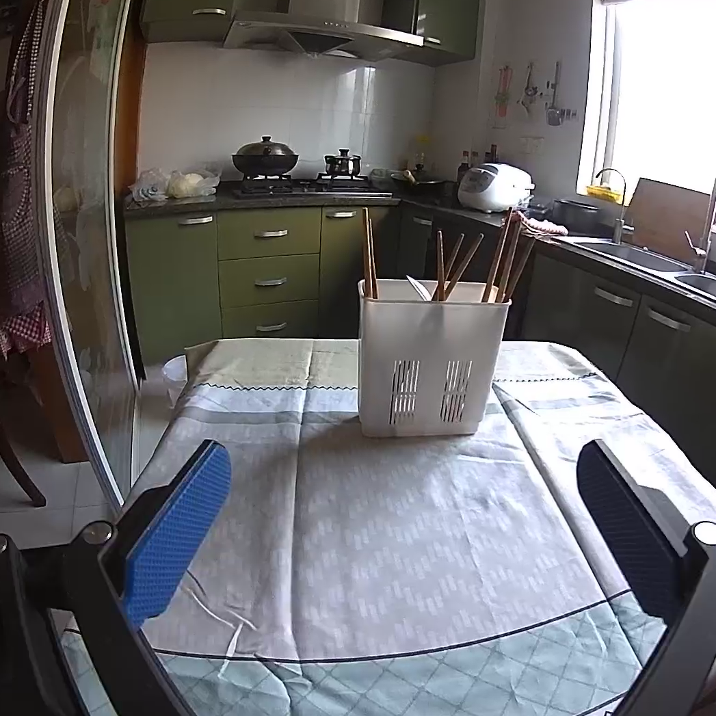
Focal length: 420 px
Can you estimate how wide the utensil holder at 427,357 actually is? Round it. about 14 cm
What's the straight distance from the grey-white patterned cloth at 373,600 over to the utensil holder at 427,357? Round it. about 23 cm
